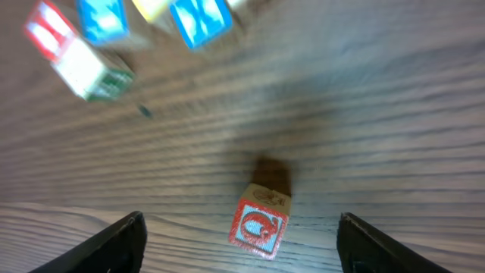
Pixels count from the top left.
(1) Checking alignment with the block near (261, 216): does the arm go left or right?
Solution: Right
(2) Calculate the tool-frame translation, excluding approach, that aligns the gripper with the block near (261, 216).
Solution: Right: 1.2 cm, down: 2.7 cm
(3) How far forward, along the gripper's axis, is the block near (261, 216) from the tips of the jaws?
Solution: About 3.4 cm
